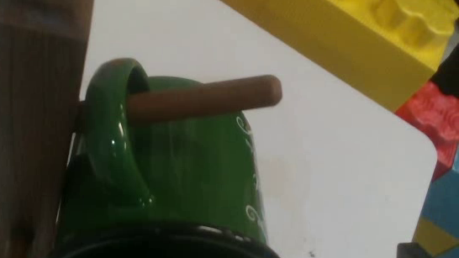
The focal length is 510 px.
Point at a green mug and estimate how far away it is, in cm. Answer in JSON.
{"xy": [160, 223], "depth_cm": 14.7}
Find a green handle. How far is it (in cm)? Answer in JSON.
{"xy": [121, 76], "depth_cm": 14.6}
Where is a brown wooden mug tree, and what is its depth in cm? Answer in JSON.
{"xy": [41, 17], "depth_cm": 10.6}
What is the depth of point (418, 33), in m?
0.798
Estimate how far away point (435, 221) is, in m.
1.023
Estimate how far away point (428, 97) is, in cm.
94.4
